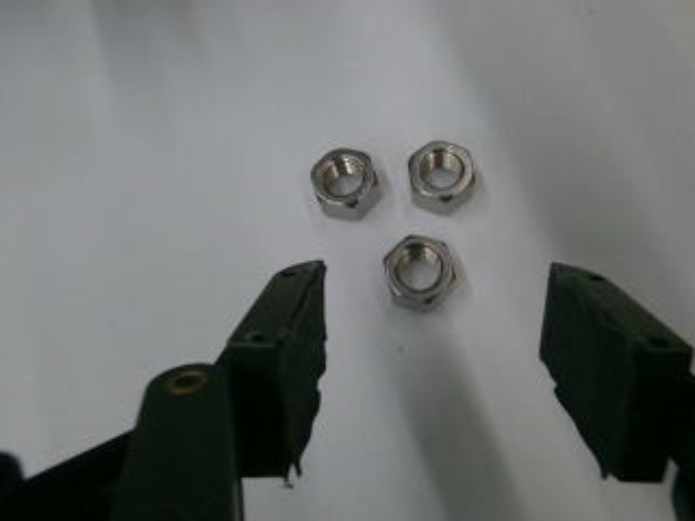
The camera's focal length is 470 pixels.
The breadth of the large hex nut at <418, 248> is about 0.9 in.
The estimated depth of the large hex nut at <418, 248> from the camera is 6.1 in.
